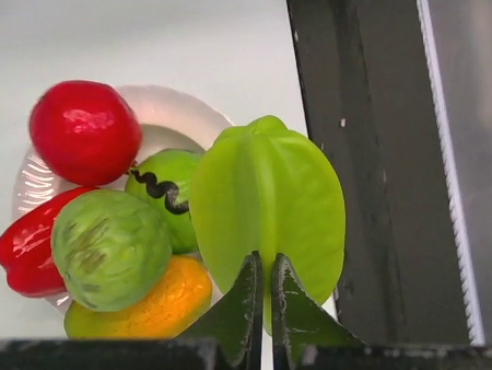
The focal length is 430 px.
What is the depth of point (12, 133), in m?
0.383
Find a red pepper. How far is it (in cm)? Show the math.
Position in the image: (23, 249)
Edges: (22, 294), (49, 200)
Size in the image = sqrt((49 - 22)^2 + (294 - 200)^2) = 98 px
Actual size: about 6.7 cm
Distance = focal length * actual size / size in the image = 430 * 6.7 / 98 = 29.4 cm
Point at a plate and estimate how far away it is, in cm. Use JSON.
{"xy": [176, 119], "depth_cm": 35.7}
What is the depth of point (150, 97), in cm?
35.4
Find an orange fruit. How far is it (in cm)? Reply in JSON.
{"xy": [180, 296], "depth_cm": 29.3}
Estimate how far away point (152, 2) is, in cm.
38.9
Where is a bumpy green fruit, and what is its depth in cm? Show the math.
Position in the image: (110, 240)
Edges: (86, 194), (137, 300)
Size in the image = sqrt((137 - 86)^2 + (300 - 194)^2) = 118 px
Actual size: about 6.9 cm
Distance = focal length * actual size / size in the image = 430 * 6.9 / 118 = 25.1 cm
